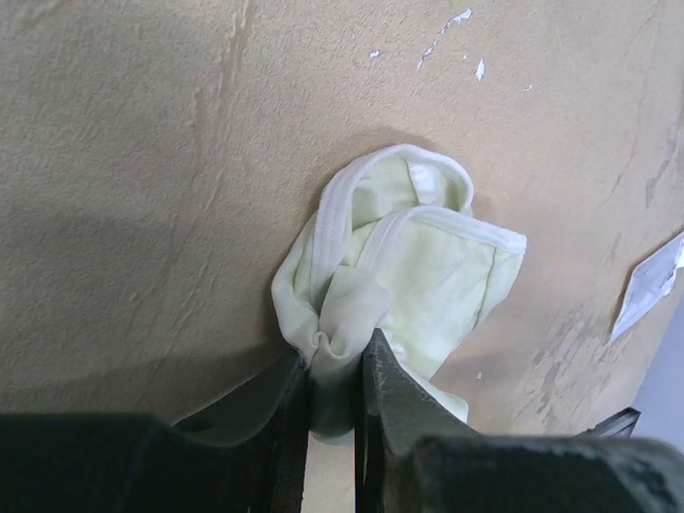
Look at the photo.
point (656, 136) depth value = 12.5 in.
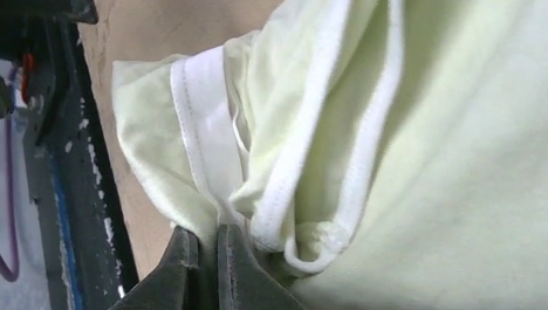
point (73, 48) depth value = 12.7 in.
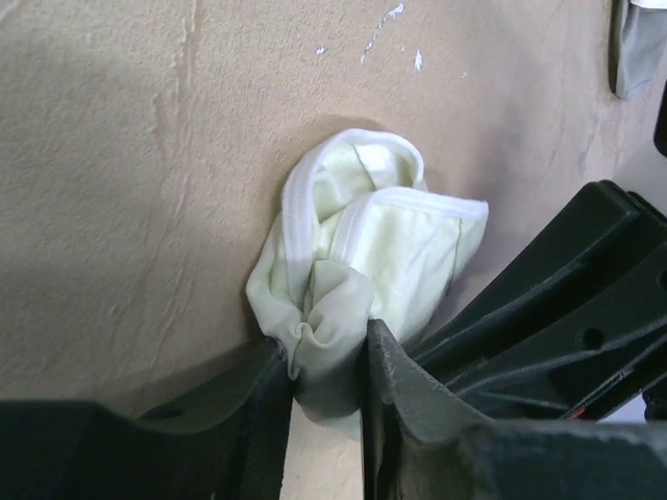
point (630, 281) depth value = 5.9 in.
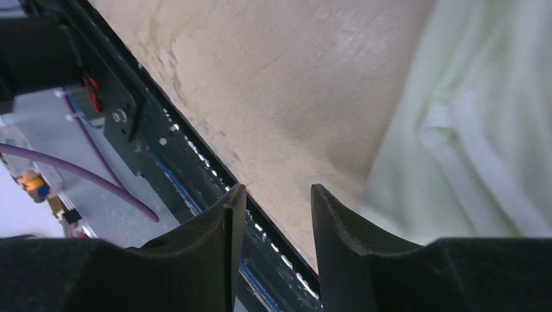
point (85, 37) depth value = 9.9 in.
